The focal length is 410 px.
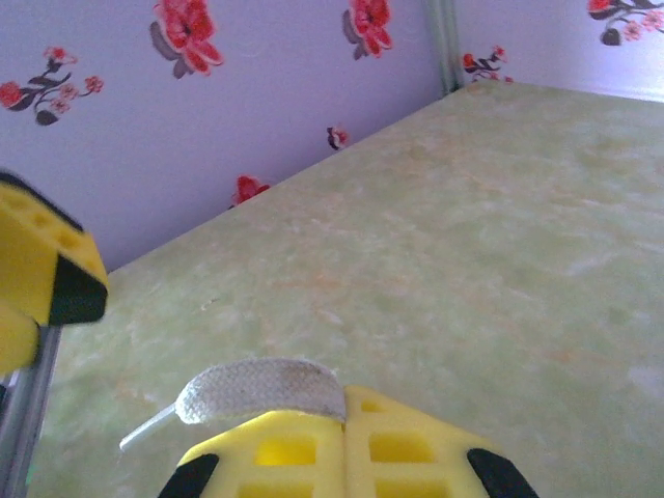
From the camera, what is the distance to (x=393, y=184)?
1.606 feet

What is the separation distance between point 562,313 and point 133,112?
0.566 m

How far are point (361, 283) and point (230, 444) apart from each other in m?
0.305

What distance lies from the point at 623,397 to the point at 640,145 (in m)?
0.287

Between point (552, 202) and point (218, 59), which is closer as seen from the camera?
point (552, 202)

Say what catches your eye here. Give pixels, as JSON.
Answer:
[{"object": "lace", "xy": [258, 388]}]

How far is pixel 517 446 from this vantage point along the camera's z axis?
0.223 meters

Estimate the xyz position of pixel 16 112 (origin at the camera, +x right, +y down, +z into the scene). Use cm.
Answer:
(-40.0, -17.2, 50.1)

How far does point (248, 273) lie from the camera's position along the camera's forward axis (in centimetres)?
44.1

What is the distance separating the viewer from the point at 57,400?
0.379m

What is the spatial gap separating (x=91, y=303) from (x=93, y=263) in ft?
0.052

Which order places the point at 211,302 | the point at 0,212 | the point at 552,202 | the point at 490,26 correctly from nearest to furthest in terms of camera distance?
the point at 0,212, the point at 552,202, the point at 211,302, the point at 490,26

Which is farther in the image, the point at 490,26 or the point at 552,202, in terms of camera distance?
the point at 490,26

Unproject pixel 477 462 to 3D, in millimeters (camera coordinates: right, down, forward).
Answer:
(22, 32, 61)

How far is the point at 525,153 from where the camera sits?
1.473 feet

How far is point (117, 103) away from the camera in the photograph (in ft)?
1.773

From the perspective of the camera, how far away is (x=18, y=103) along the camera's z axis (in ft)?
1.635

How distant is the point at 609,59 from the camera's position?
0.467 meters
